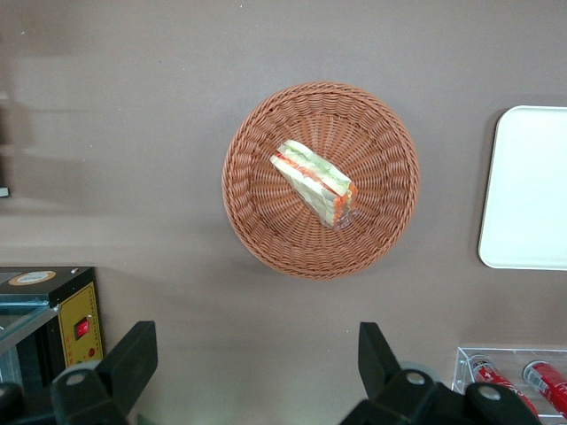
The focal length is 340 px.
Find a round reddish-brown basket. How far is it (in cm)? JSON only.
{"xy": [241, 208], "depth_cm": 53.4}
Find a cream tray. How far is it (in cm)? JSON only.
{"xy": [531, 187], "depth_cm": 55.9}
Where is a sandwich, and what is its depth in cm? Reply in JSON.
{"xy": [314, 181], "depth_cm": 46.0}
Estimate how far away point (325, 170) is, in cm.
46.0
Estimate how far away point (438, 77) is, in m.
0.531
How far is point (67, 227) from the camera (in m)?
0.584
